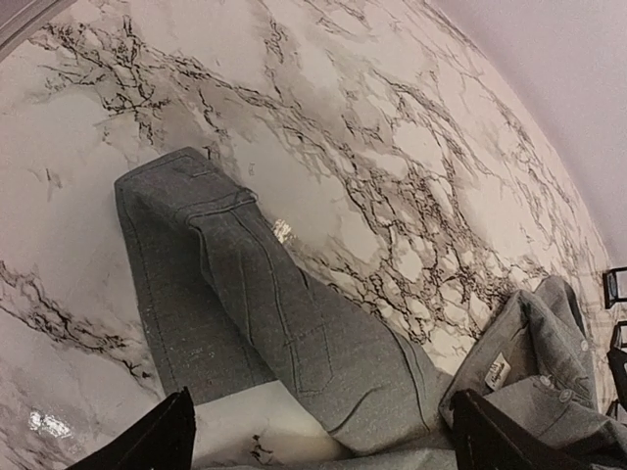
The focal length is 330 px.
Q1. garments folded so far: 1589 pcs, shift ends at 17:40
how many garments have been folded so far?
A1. 1589 pieces have been folded so far.

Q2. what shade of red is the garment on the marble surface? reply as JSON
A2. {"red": false, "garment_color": "grey"}

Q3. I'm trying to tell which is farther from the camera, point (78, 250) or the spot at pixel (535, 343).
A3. spot at pixel (535, 343)

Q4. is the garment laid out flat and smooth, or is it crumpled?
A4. It's crumpled, with parts folded over and bunched up.

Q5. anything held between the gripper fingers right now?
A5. nothing visible between them

